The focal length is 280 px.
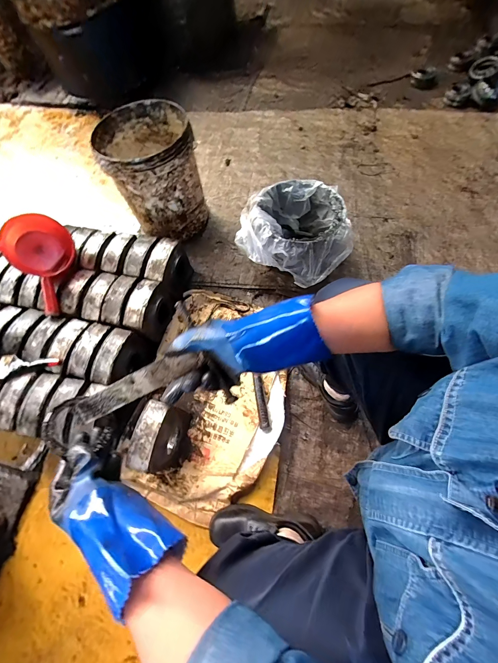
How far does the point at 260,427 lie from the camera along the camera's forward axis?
30.38 inches

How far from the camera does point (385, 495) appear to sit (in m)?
0.29

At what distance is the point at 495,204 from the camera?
0.89m

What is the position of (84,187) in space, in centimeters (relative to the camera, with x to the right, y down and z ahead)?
(-78.1, -68.5, 130.6)

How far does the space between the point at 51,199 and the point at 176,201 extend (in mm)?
779

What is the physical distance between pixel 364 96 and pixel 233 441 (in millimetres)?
1296

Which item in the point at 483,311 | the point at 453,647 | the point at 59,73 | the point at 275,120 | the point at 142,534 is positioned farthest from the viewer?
the point at 59,73

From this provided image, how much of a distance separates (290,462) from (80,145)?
1584mm

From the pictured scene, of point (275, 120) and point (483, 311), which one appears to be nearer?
point (483, 311)

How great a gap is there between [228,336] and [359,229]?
32.08 inches

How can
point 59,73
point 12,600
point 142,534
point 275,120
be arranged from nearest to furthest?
point 142,534
point 12,600
point 275,120
point 59,73

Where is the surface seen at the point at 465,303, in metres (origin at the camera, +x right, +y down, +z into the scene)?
(0.215, -0.028, 0.275)

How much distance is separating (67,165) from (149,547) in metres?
1.54

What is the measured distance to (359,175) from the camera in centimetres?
99.6

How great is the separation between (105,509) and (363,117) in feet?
4.42

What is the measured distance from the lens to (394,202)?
94.6cm

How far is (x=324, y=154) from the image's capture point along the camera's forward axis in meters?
1.05

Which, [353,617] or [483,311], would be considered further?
[353,617]

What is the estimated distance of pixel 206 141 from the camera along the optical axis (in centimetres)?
120.1

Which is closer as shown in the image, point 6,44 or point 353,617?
point 353,617

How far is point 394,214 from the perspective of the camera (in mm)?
936

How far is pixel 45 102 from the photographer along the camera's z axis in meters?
1.33

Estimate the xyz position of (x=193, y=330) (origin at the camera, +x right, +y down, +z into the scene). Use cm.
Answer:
(-7.2, -0.2, 35.4)
